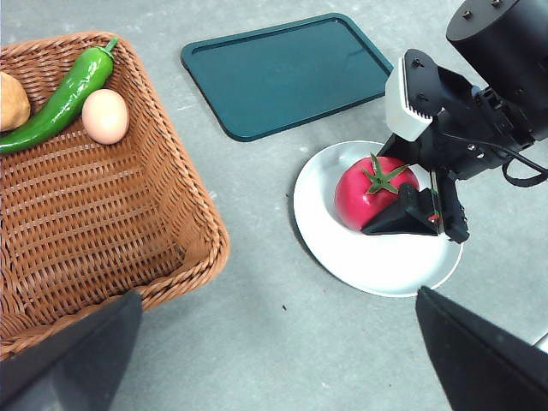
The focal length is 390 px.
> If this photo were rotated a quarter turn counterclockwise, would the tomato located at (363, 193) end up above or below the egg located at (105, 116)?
above
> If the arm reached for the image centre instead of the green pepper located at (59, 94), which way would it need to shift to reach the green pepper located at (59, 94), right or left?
left
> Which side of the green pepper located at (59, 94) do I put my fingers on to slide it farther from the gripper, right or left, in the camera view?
right
